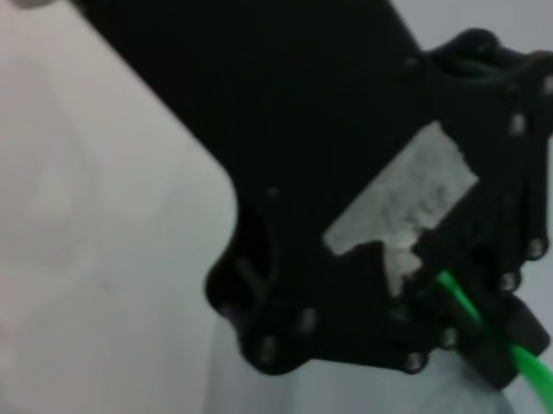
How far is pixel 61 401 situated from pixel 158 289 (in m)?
0.07

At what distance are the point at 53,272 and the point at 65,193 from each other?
36mm

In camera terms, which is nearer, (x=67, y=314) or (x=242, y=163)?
(x=242, y=163)

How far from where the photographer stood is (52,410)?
282mm

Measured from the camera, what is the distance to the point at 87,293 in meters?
0.31

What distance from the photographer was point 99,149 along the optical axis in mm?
352

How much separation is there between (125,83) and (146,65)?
275 mm

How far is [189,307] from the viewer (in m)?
0.34

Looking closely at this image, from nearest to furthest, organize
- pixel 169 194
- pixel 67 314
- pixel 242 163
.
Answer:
1. pixel 242 163
2. pixel 67 314
3. pixel 169 194

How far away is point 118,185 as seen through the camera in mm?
350

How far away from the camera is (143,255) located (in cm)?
34.0

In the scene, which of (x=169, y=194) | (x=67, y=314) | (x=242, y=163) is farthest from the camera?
(x=169, y=194)

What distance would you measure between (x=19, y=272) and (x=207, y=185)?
11.4cm

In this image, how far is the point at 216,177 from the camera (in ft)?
1.30

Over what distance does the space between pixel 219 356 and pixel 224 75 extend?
239 millimetres

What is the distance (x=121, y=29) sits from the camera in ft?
0.37

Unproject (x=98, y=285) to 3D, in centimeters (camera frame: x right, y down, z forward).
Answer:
(-6.8, 3.0, 31.8)

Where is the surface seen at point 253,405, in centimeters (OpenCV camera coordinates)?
(-0.9, 7.9, 33.0)

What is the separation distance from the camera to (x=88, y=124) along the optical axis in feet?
1.16

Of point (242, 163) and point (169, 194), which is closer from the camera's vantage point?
point (242, 163)

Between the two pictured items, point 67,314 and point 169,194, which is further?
point 169,194

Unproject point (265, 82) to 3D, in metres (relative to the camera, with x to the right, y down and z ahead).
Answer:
(-0.002, -0.018, 0.121)
